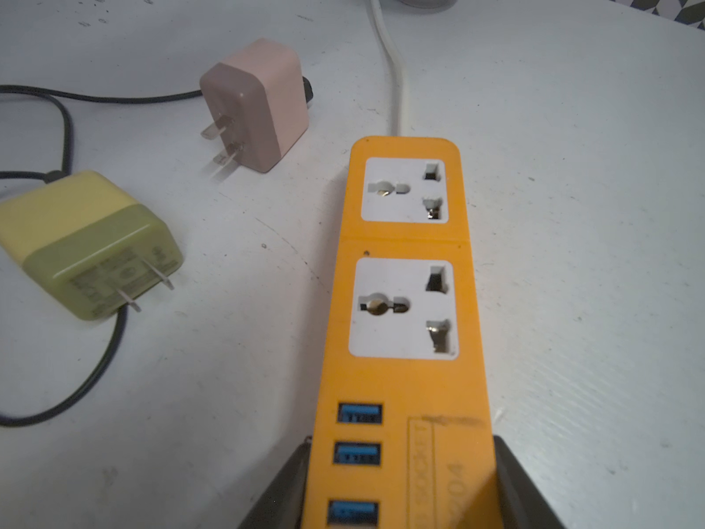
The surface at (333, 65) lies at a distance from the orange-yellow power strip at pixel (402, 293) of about 7.2 in.
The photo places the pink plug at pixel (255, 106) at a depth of 5.6 in.
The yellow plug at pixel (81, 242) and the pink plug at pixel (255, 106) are 3.5 in apart.
